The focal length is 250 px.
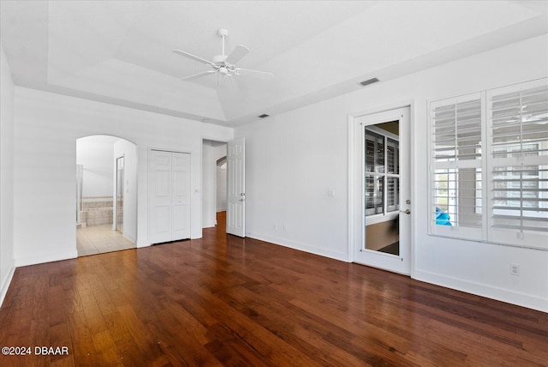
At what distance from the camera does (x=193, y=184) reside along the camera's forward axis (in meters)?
6.20

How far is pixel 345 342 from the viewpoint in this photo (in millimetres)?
2141

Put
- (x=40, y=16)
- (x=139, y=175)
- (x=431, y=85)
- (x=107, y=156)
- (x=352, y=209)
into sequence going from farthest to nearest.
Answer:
(x=107, y=156) > (x=139, y=175) > (x=352, y=209) > (x=431, y=85) > (x=40, y=16)

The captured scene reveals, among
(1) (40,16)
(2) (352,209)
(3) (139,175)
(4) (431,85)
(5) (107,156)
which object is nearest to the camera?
(1) (40,16)

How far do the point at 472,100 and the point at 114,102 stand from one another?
5.79 meters

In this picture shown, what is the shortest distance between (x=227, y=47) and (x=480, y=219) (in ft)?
13.5

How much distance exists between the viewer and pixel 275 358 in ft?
6.36

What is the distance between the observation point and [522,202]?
2826 mm

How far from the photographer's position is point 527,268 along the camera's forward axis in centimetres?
279

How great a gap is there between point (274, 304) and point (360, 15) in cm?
353

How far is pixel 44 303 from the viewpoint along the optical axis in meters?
2.84

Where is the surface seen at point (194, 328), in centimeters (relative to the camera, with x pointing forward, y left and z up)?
(234, 73, -133)

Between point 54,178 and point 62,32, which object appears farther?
point 54,178

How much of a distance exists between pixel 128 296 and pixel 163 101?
369cm

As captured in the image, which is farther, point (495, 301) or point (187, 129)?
point (187, 129)

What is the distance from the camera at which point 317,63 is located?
12.8 ft

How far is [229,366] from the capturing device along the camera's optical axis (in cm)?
186

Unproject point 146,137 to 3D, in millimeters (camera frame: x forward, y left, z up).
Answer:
(5480, 2735, 985)

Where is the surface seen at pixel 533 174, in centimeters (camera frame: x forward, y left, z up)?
(277, -283, 10)

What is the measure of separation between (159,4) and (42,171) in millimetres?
3469

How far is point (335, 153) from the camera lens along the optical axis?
4.57 metres

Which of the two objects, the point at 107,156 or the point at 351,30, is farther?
the point at 107,156

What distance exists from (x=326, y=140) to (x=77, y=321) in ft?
13.9
